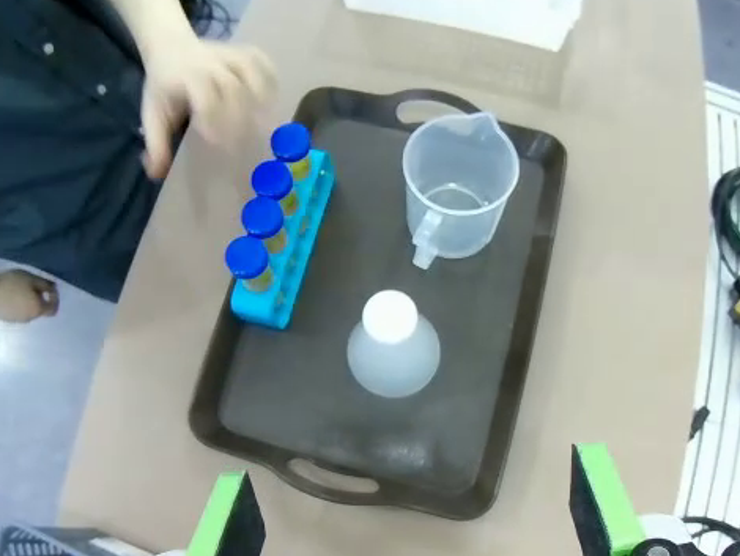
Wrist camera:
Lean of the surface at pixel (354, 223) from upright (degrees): 89°
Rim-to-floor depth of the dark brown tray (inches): 1.1 inches
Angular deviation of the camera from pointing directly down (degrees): 19°
